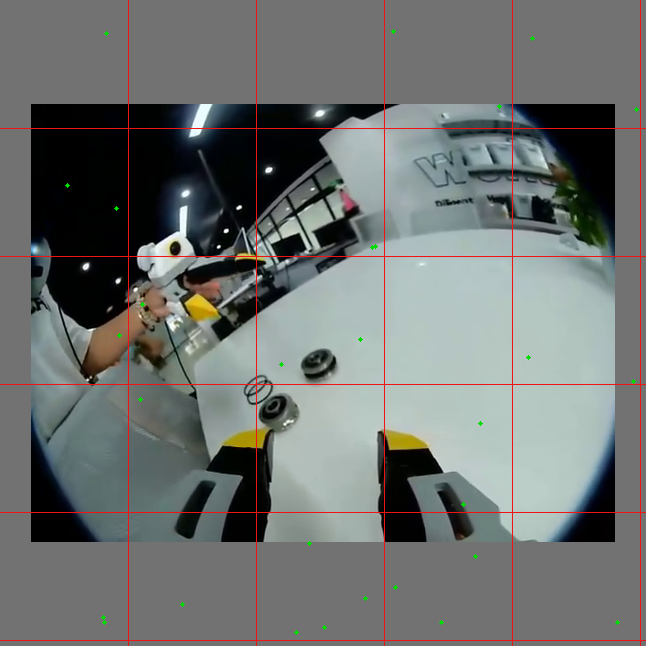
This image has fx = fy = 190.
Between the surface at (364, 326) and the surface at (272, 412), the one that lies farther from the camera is the surface at (364, 326).
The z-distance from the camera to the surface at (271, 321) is five hundred twenty-four millimetres.
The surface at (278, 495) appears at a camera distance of one hundred fifteen millimetres.
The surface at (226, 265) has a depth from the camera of two hundred forty-five millimetres.
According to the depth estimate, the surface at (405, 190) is one thousand six hundred eighty-six millimetres from the camera.
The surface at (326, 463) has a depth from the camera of one hundred thirty-one millimetres.
